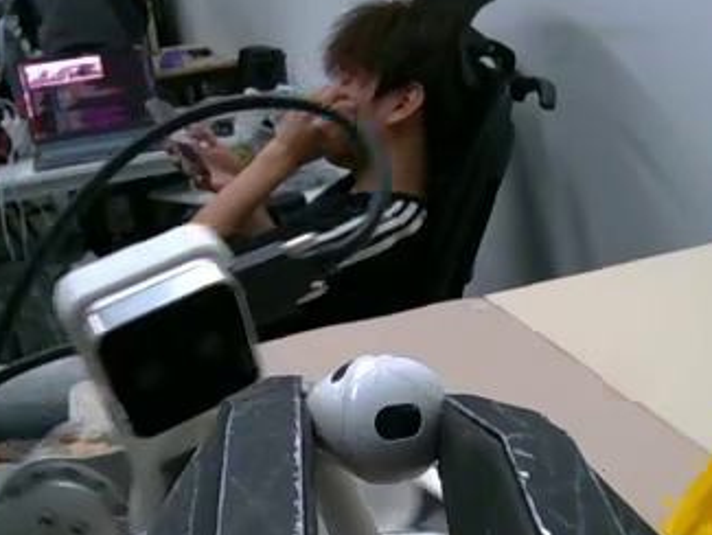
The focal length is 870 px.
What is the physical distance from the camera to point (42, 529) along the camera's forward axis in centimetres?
30.8

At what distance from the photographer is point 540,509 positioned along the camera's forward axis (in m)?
0.069

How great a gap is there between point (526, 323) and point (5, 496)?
534 mm

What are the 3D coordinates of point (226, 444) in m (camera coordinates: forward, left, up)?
(0.078, 0.012, -0.016)

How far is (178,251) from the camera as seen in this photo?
0.227m

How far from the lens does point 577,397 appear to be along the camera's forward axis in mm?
621

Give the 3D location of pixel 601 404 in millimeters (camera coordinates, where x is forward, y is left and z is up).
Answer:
(609, -172, -97)

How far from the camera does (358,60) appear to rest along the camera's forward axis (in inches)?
47.59

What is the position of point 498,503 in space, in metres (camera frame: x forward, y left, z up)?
(0.075, -0.012, -0.021)

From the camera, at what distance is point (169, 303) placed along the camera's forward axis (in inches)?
8.51

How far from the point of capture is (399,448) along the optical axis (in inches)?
3.78

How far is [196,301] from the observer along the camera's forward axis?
218 millimetres

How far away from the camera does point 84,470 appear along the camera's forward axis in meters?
0.308
